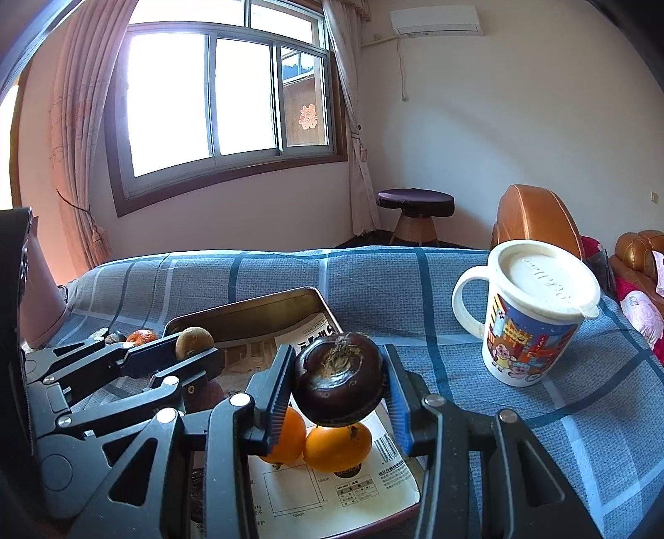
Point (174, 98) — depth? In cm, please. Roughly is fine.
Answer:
88 centimetres
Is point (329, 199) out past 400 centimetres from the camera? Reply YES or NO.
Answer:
NO
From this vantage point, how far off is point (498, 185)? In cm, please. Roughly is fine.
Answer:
171 centimetres
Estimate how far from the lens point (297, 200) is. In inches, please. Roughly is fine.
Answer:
69 inches
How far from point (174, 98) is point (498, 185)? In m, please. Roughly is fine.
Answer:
2.39 metres
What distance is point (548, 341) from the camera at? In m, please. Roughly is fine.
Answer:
0.12 metres
